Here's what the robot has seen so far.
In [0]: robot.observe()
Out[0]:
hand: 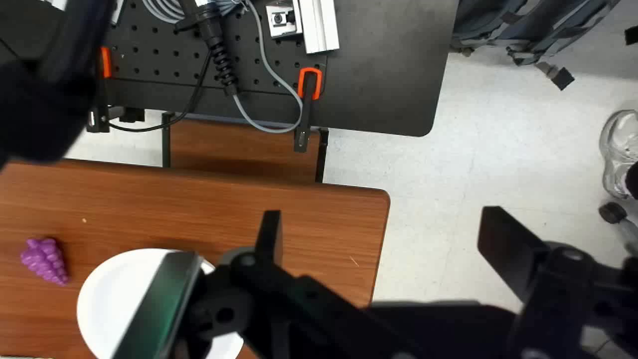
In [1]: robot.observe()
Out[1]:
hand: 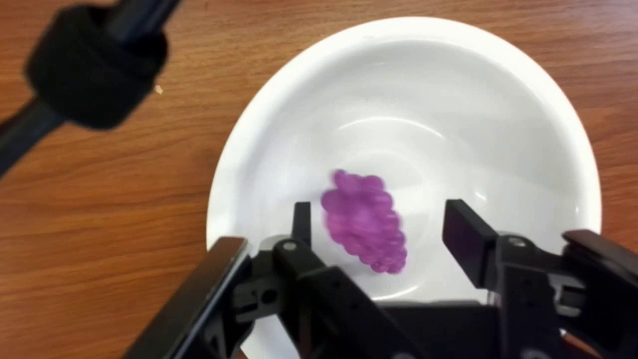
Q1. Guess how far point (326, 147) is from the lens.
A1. 232mm

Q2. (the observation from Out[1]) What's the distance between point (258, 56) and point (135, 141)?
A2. 91mm

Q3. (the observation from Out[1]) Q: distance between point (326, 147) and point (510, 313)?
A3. 161mm

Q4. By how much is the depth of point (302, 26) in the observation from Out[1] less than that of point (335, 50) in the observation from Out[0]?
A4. 228mm

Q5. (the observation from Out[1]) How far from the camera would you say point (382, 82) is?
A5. 202mm

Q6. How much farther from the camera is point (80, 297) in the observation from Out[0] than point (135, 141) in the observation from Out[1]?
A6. 235mm

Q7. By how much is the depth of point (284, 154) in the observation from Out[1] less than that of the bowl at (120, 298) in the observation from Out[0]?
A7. 284mm

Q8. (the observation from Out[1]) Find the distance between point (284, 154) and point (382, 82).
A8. 69mm

